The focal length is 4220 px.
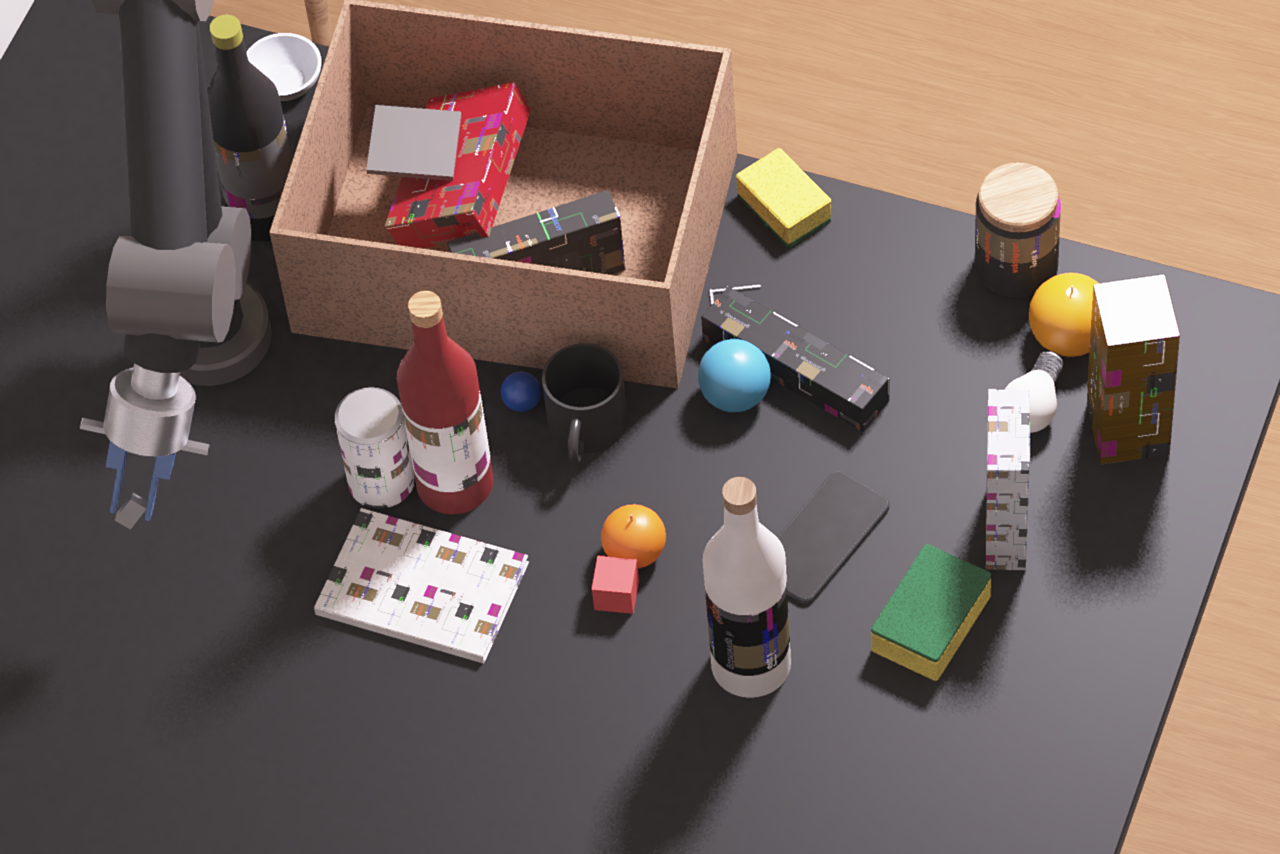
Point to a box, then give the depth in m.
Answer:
(475, 171), 4.223 m

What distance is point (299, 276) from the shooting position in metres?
4.184

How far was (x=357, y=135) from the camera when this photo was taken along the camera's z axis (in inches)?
173.24

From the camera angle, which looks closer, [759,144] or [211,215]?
[211,215]

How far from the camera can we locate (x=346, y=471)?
4120 mm

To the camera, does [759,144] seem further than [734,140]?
Yes

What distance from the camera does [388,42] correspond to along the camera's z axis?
14.199ft

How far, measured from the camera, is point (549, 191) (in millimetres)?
4350

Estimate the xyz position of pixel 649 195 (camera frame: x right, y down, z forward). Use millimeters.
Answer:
(10, -238, 4339)

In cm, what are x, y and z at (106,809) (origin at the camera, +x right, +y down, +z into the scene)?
(-50.2, 36.0, 397.6)

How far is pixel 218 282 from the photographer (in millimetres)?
3831

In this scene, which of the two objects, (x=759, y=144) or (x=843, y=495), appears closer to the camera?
(x=843, y=495)

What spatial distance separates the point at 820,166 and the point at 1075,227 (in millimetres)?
334

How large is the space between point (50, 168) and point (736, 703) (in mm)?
973

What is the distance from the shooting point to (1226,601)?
195.20 inches

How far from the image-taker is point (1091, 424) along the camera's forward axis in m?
4.152

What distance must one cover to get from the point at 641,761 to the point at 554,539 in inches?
10.40

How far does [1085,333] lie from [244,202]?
0.861m

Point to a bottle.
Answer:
[746, 598]
